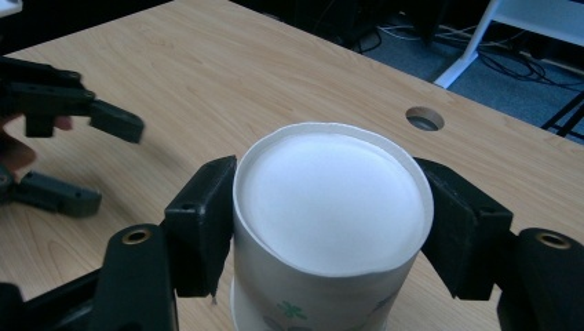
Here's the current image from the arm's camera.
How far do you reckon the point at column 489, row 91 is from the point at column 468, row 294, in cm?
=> approximately 176.2 cm
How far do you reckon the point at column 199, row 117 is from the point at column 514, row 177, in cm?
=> approximately 37.4 cm
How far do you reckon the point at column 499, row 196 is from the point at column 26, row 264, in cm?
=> approximately 44.6 cm
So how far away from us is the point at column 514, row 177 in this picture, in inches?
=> approximately 13.0 in
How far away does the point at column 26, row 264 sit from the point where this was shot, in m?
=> approximately 0.248 m
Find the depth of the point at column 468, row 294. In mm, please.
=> approximately 73 mm
